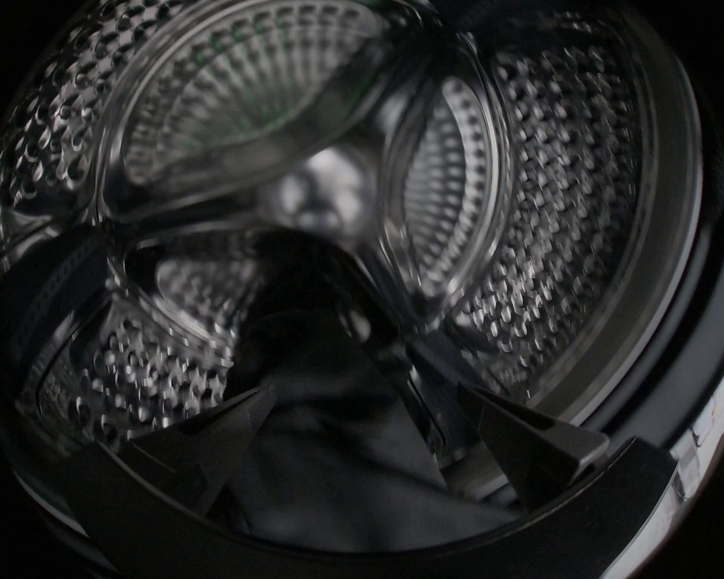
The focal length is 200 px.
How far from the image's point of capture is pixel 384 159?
0.154 metres

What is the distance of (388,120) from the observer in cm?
13.3

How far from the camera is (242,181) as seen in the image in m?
0.133

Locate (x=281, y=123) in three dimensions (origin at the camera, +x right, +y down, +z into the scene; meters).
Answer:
(-0.062, -0.130, 0.119)

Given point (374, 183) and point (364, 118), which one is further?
point (374, 183)

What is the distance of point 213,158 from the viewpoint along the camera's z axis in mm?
118

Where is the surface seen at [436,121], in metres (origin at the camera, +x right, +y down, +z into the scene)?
(0.076, -0.168, 0.150)

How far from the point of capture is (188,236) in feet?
0.474

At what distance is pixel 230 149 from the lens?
0.390ft

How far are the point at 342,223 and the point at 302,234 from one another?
0.129 ft

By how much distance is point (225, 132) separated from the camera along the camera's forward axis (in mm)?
112

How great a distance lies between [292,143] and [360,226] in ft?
0.314

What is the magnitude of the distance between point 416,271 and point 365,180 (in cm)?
12.5

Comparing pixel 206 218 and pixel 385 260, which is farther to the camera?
pixel 385 260

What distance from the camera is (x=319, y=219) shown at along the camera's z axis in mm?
171

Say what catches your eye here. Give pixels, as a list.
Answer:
- drum (573, 189)

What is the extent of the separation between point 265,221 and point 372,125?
123mm

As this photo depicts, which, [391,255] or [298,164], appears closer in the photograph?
[298,164]
